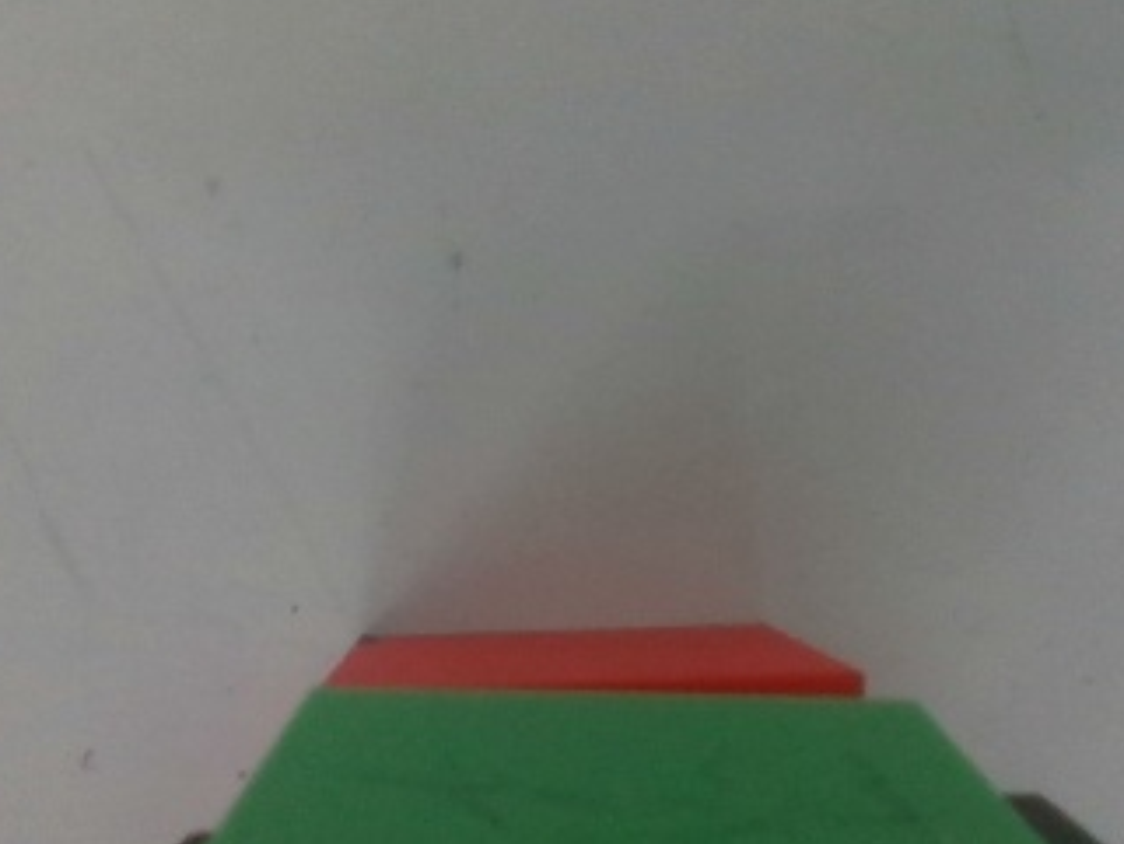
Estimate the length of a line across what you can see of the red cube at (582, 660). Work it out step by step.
Real size ≈ 5.8 cm
Edge pixels: (344, 660), (838, 660)
Apparent size = 838 - 344 = 494 px
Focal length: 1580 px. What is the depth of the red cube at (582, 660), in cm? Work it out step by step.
Depth = focal length · real size / apparent size = 1580 · 5.8 / 494 = 18.6 cm
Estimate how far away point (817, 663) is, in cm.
18.6
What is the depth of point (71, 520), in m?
0.19
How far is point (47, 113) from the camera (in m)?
0.19
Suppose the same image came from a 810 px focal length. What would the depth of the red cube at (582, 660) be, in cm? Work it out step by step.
Depth = focal length · real size / apparent size = 810 · 5.8 / 494 = 9.5 cm
